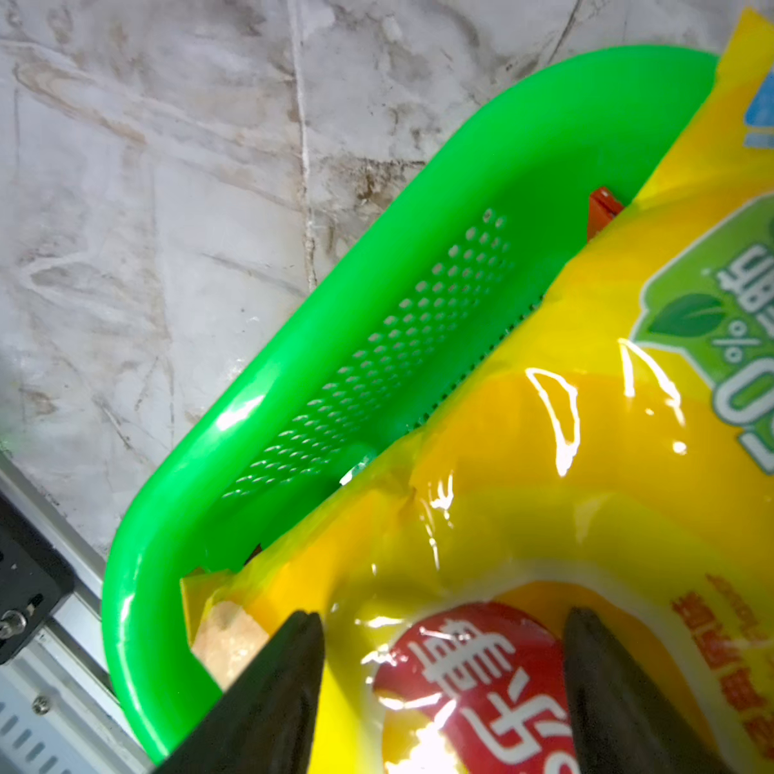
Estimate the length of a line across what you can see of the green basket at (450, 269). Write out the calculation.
True span ~ 23.4 cm
Edges: (111, 676), (632, 47)
Span in the image = sqrt((632 - 111)**2 + (676 - 47)**2) = 817 px
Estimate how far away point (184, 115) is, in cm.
21.8
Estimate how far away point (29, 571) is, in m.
0.242
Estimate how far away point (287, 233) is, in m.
0.220
